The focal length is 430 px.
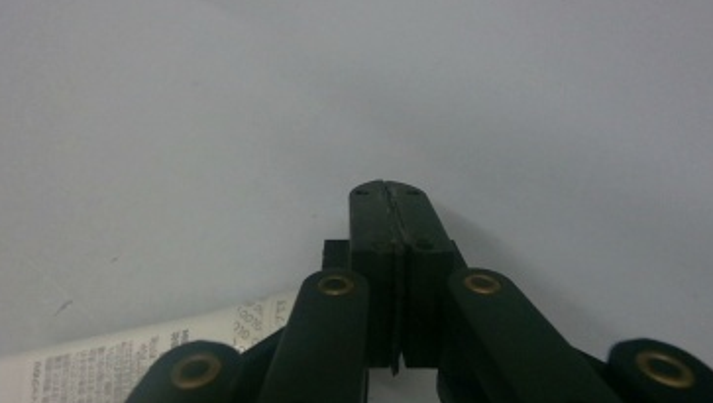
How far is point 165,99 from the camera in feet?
0.486

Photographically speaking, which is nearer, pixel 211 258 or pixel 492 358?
pixel 492 358

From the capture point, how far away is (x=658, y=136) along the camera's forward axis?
0.125 m

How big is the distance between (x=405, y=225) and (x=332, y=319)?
0.027 meters

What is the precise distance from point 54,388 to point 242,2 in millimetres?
141

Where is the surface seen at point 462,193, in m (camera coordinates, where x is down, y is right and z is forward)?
(-0.002, 0.031, 0.124)

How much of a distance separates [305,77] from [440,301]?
0.098 metres

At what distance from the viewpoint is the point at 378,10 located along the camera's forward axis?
15.4 centimetres

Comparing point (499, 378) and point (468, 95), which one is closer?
point (499, 378)

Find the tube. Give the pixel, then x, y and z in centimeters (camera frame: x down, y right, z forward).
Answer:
[118,364], at (4.3, -6.2, 11.1)

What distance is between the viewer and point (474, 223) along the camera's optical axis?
0.397 feet

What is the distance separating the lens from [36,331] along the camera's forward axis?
0.121 meters

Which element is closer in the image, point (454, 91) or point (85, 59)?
point (454, 91)

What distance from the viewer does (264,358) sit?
0.066 m

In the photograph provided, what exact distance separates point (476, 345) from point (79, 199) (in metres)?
0.132

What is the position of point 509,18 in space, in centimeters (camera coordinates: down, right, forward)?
(-6.3, 5.3, 14.6)

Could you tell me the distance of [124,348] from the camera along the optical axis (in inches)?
4.55

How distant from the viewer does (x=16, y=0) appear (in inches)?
6.91
